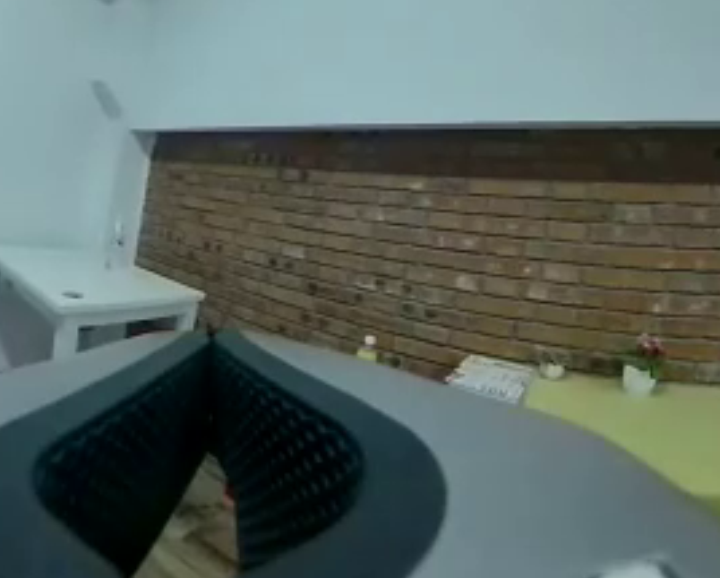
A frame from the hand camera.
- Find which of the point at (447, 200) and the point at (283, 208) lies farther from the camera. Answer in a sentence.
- Of the point at (447, 200) and the point at (283, 208), the camera is farther from the point at (283, 208).
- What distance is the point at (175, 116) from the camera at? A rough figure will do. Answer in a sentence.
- From where the picture was taken, the point at (175, 116) is about 154 cm away.
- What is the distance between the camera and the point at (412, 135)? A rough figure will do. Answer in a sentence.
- The point at (412, 135) sits 133 cm from the camera.
